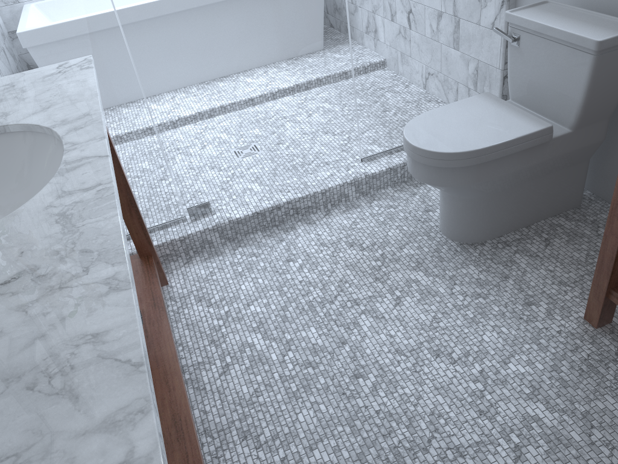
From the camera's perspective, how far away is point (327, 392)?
5.29 feet

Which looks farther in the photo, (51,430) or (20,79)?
(20,79)

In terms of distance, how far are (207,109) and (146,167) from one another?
72 centimetres

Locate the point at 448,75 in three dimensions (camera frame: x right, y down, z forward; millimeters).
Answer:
(1245, -1402, 4791)

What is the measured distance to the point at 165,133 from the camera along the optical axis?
4461 mm

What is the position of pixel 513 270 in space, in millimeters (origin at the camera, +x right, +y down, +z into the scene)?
(734, 137, 1917)

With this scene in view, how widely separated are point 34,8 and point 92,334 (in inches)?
213

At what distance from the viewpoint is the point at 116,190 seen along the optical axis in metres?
1.00

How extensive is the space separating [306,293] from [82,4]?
450cm

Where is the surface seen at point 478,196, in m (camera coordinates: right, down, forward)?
(0.61, -0.13, 1.93)

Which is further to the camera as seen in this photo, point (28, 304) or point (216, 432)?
point (216, 432)

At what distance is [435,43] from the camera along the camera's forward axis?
4712 millimetres

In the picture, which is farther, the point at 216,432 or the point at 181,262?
the point at 181,262

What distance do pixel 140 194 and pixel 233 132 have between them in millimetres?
886

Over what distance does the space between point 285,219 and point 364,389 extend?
0.94 meters

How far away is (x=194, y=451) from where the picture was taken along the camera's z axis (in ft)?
4.38

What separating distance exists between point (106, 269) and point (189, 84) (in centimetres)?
430

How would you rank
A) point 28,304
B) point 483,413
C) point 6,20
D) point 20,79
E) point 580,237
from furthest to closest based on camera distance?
point 6,20 > point 580,237 > point 20,79 > point 483,413 > point 28,304

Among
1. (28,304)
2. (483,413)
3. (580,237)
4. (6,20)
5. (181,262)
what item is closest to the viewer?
(28,304)

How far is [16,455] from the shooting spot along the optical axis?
559 millimetres

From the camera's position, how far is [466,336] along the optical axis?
1.71m

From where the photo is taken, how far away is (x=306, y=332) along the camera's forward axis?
5.96 feet

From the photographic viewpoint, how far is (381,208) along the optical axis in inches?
91.8
